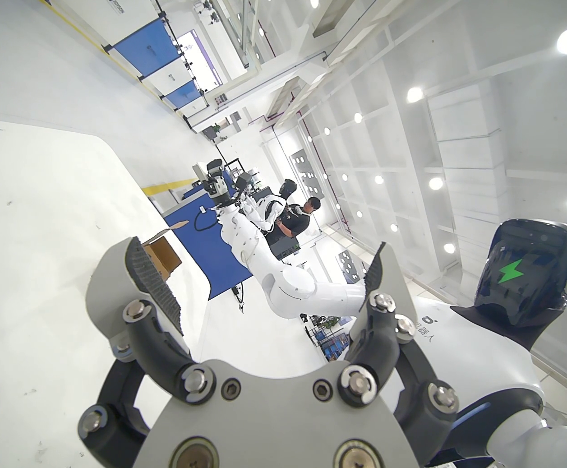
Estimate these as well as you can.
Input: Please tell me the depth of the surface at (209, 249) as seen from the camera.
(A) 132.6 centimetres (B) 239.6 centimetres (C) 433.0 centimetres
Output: A
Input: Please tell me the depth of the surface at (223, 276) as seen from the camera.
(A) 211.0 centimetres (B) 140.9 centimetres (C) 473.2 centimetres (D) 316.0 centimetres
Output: B
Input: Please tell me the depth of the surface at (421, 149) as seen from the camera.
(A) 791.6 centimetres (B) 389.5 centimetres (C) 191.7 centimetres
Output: B
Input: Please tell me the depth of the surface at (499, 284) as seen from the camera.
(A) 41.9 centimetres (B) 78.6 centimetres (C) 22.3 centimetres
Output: A
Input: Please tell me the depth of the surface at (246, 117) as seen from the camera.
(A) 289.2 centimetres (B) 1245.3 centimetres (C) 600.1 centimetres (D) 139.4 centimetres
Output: C
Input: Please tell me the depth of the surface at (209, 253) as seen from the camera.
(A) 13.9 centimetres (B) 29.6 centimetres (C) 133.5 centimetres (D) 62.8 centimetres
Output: C
